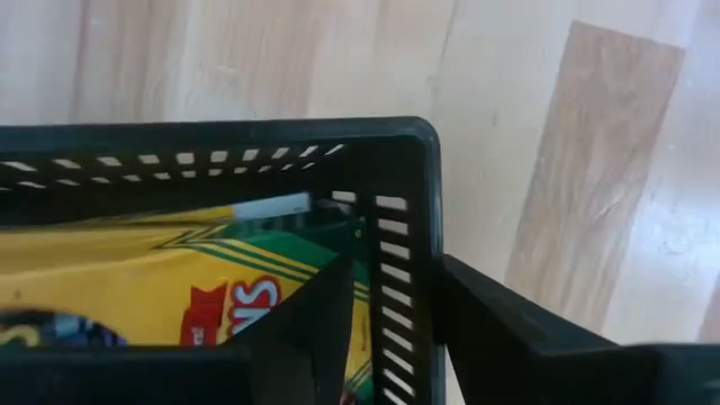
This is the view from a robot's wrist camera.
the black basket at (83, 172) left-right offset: 0.08 m to the left
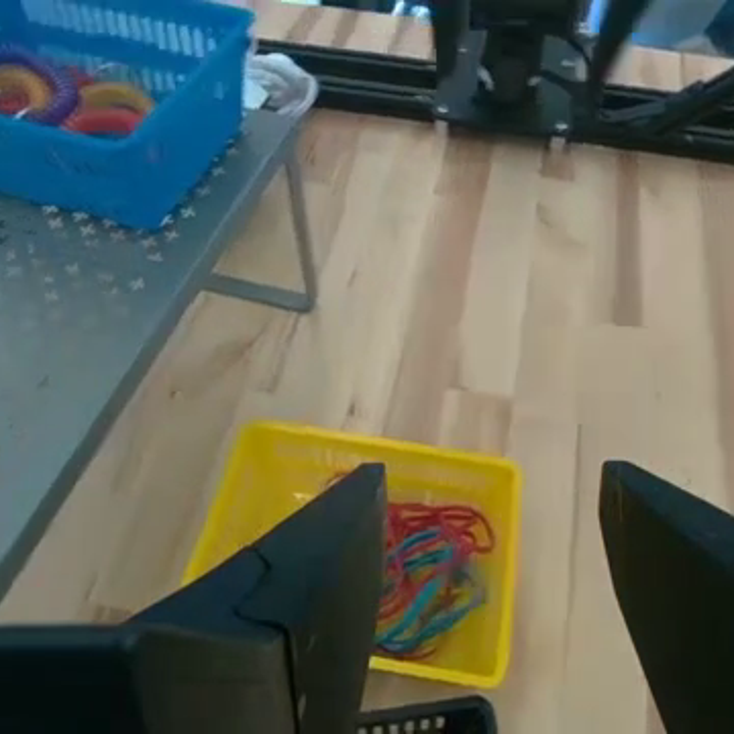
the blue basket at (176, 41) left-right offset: 0.14 m to the left
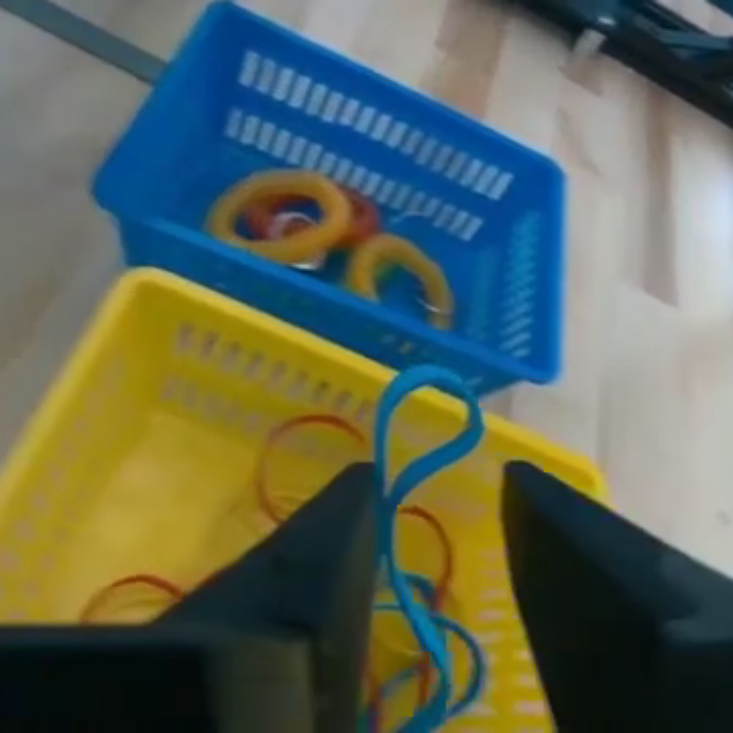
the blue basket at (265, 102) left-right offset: 0.06 m to the left
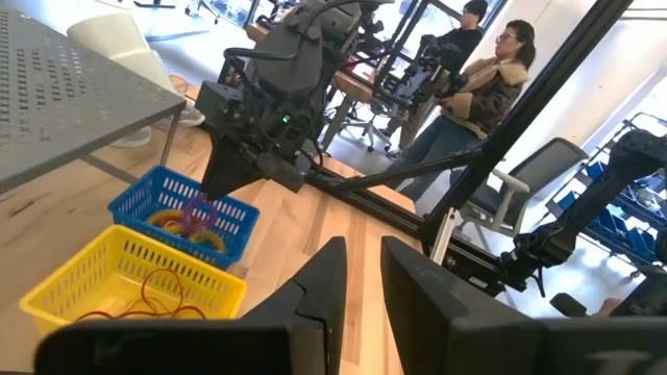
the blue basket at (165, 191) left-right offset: 0.25 m to the left
